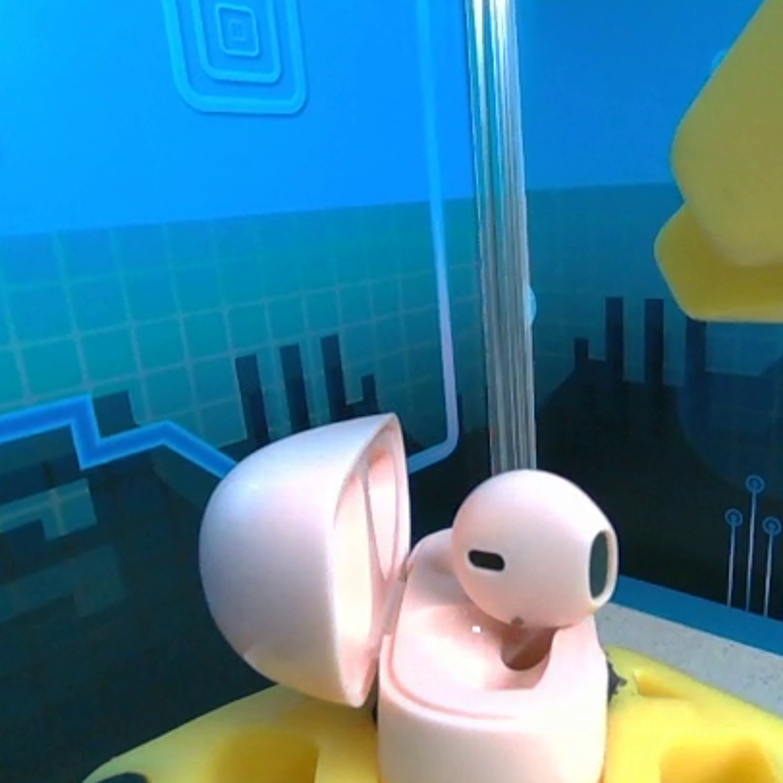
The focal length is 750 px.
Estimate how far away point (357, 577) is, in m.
0.064
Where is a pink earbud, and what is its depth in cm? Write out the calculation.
Pixel: (533, 548)
Endpoints: (450, 548), (616, 548)
Span in pixels = 616 - 450 = 166 px
Physical span ≈ 1.6 cm
Depth = focal length × physical span / span in pixels = 750 × 1.6 / 166 = 7.2 cm
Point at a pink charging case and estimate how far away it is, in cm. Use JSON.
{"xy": [481, 733], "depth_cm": 5.6}
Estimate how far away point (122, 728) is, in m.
0.552
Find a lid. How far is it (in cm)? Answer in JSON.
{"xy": [297, 560], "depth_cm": 5.8}
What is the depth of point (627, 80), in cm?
67.8
